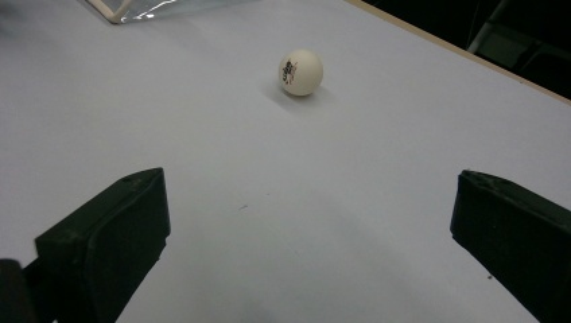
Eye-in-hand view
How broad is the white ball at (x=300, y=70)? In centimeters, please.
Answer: Around 3.7 cm across.
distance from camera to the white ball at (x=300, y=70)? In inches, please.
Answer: Roughly 9.5 in.
